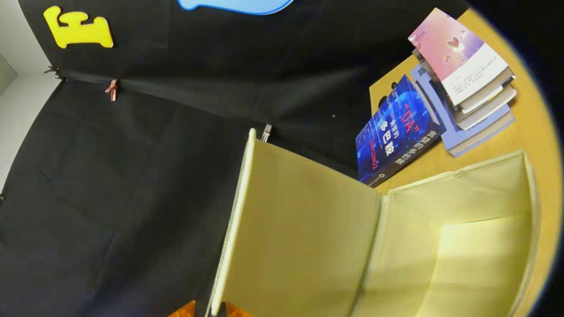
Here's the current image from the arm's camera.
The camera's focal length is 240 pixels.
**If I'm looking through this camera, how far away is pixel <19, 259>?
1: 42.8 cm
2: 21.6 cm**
1: 42.8 cm

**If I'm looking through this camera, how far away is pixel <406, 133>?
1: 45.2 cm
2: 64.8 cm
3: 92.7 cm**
1: 45.2 cm

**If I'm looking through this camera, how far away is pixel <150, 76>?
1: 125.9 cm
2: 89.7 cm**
2: 89.7 cm

